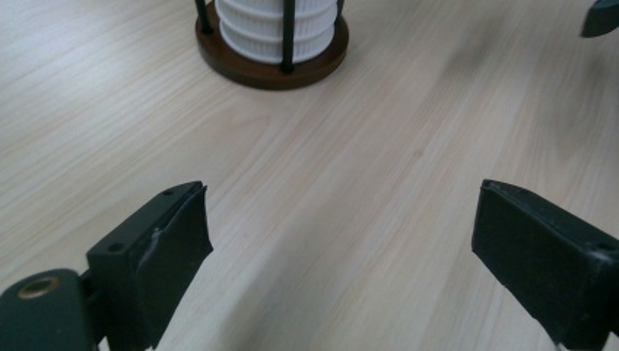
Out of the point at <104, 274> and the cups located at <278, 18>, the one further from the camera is the cups located at <278, 18>.
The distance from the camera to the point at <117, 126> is 176 millimetres.
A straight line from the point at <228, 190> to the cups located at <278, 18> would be 96 millimetres long.
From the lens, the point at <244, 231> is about 153 millimetres away.
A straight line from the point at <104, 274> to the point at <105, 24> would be 227 millimetres long.
